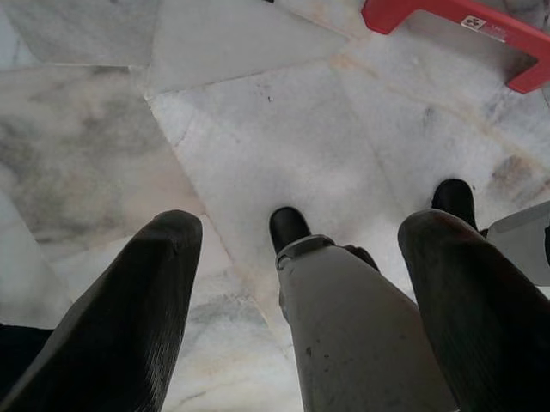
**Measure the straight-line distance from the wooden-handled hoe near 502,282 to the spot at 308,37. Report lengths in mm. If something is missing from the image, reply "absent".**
absent

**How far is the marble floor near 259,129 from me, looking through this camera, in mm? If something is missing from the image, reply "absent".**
616

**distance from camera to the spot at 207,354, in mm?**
655

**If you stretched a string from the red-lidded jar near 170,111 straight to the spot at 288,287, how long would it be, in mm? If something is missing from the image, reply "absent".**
absent

